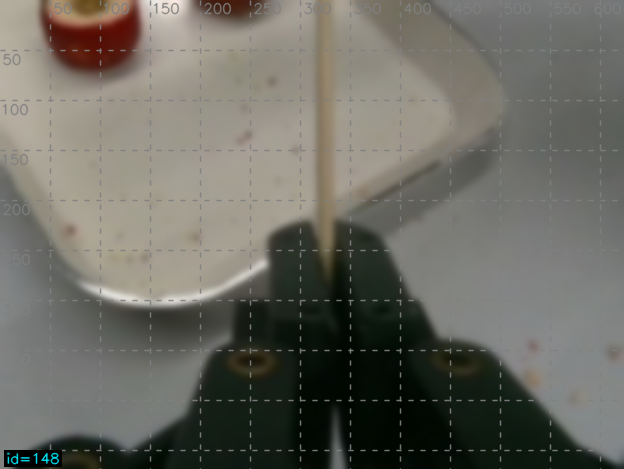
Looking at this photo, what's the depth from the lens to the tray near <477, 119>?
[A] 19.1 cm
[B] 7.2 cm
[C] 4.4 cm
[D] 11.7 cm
[A] 19.1 cm
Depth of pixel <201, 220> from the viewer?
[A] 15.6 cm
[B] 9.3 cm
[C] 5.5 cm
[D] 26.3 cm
[A] 15.6 cm
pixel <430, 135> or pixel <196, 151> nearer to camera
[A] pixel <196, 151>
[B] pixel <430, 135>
[A] pixel <196, 151>
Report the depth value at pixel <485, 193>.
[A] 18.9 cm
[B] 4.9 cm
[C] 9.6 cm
[A] 18.9 cm
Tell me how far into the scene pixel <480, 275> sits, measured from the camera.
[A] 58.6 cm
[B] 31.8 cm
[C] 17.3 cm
[C] 17.3 cm
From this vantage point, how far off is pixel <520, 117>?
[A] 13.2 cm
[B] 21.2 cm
[B] 21.2 cm
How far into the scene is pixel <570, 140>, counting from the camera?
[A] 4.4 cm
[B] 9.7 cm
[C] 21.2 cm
[C] 21.2 cm
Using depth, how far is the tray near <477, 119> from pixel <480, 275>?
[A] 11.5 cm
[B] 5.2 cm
[B] 5.2 cm
